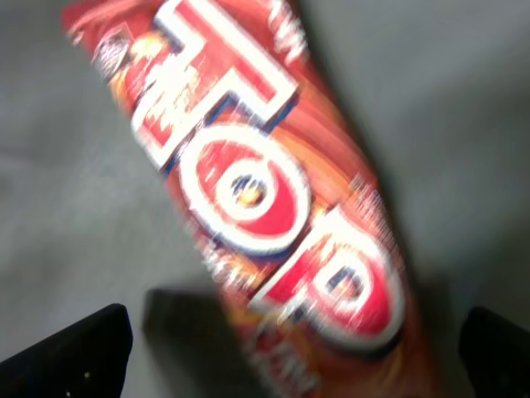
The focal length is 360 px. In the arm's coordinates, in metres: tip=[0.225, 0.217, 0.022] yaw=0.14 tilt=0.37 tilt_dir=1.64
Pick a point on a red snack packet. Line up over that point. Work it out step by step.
Red snack packet: pixel (221, 93)
Where the gripper would land: (290, 326)
Error right in the image ≈ -0.017 m
Error up in the image ≈ 0.059 m
Image right, in the arm's axes = (cos(yaw), sin(yaw)) = (cos(0.14), sin(0.14)) = (0.990, 0.140)
Image up, in the arm's axes = (-sin(yaw), cos(yaw)) = (-0.140, 0.990)
Move = error right × image right + error up × image up = -0.017 × (0.990, 0.140) + 0.059 × (-0.140, 0.990) = (-0.025, 0.056) m
Goal = tip + move = (0.225, 0.217) + (-0.025, 0.056) = (0.200, 0.273) m
Length of the move = √((-0.025)² + 0.056²) = 0.061 m
Lined up before moving (within 0.02 m)? 0.061 ≥ 0.02, so no
